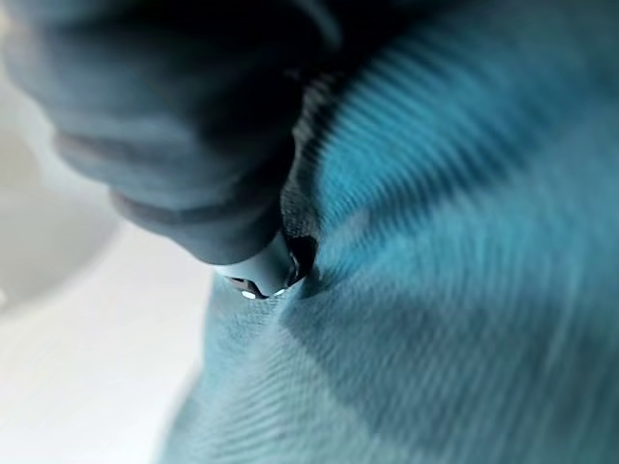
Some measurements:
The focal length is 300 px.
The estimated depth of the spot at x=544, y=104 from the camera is 43 millimeters.
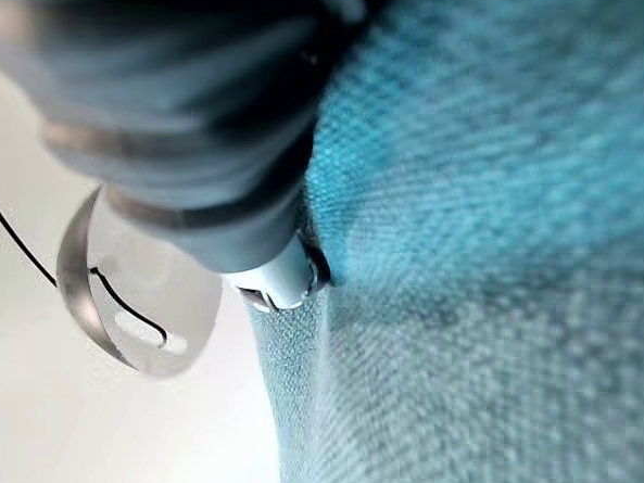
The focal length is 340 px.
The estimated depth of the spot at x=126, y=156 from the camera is 64 millimeters.
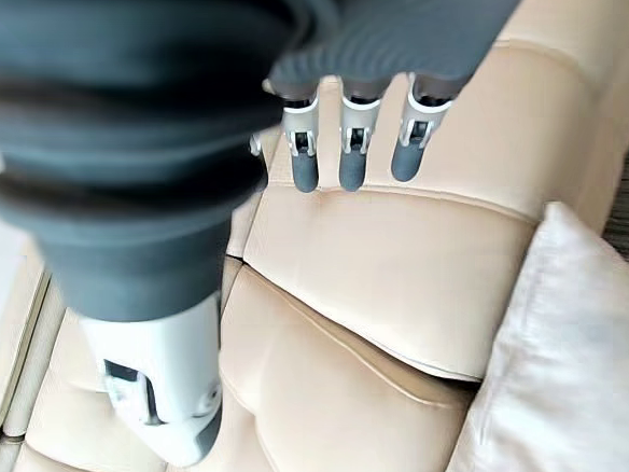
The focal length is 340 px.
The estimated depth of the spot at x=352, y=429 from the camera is 451 millimeters.
